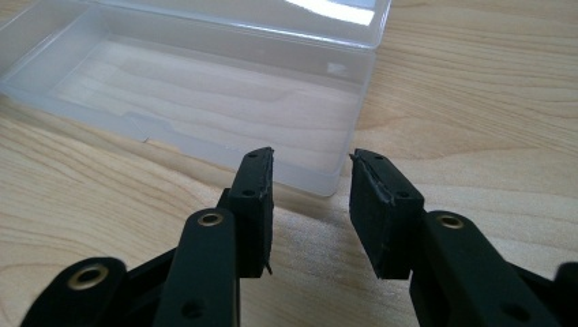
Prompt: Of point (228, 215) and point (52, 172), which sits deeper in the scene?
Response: point (52, 172)

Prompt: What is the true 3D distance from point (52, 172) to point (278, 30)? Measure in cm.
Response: 14.2

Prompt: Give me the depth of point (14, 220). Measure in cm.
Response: 12.8

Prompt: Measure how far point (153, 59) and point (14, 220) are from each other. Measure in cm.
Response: 10.7

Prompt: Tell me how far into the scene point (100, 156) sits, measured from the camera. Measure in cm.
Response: 14.3

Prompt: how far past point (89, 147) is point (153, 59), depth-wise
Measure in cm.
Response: 3.1

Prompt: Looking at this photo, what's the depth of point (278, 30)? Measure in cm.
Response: 17.9

